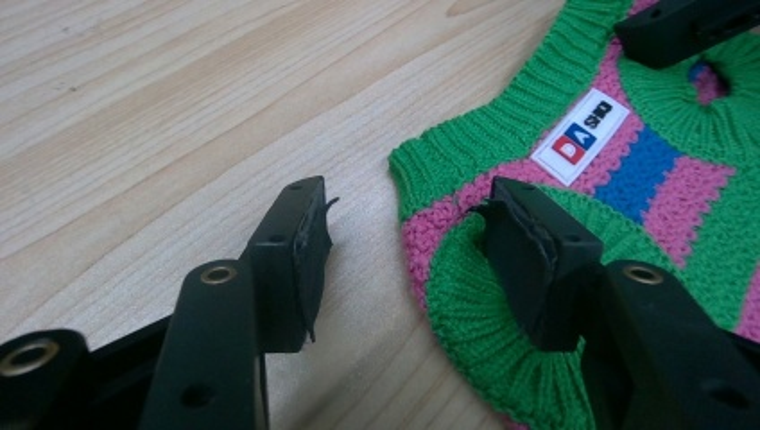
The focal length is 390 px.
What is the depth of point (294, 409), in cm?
9.1
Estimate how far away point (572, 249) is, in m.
0.07
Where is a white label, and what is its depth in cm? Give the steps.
Pixel: (574, 144)
Endpoints: (563, 120), (600, 152)
Size in pixels = sqrt((600 - 563)**2 + (152 - 120)**2) = 49 px
True size ~ 1.4 cm
Distance = focal length * true size / size in pixels = 390 * 1.4 / 49 = 11.1 cm
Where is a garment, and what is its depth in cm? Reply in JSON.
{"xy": [664, 196], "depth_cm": 10.5}
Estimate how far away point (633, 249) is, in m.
0.10
